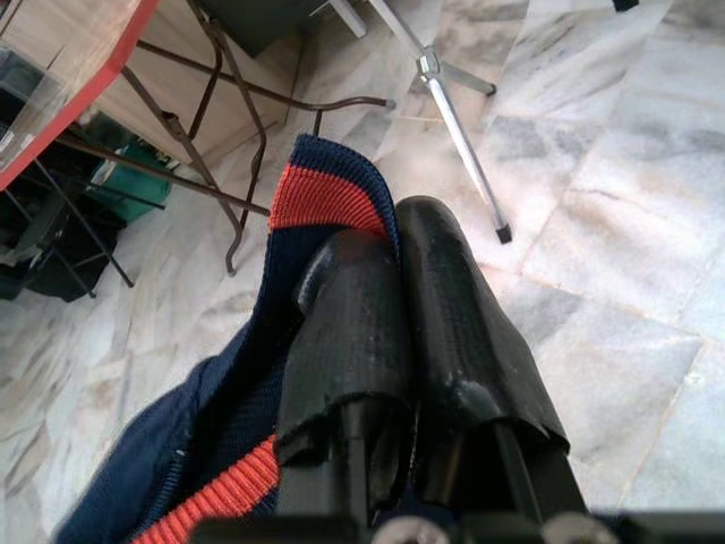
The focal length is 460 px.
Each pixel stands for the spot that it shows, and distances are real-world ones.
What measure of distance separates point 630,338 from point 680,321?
0.234 ft

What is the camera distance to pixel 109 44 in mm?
653

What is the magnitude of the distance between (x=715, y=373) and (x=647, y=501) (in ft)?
0.649

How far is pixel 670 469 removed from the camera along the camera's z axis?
1.990 feet

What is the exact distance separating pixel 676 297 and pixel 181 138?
99.9cm

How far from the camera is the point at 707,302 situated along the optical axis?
665 millimetres

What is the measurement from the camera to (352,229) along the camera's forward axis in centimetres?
8.2

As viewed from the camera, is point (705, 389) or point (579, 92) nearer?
point (705, 389)

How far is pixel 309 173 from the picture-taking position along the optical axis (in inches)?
3.17

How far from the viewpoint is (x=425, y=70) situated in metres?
0.826

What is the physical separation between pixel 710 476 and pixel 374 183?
72.5cm

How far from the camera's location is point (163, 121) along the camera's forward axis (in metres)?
0.964

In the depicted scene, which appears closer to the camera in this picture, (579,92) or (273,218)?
(273,218)

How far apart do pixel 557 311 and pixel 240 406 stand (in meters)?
0.799

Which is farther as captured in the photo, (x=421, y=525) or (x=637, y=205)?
(x=637, y=205)

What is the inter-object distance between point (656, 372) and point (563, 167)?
0.434 m

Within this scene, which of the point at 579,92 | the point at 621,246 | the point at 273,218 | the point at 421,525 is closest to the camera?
the point at 421,525

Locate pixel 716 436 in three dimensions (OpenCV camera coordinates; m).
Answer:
(0.465, 0.221, 0.592)

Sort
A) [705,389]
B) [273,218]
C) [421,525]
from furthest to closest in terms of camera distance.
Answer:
1. [705,389]
2. [273,218]
3. [421,525]

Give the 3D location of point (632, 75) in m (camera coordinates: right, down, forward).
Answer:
(0.544, -0.384, 0.905)

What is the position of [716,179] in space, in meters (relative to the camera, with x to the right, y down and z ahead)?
(0.575, -0.142, 0.731)

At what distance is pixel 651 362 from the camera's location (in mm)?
676

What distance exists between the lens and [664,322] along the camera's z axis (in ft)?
2.260
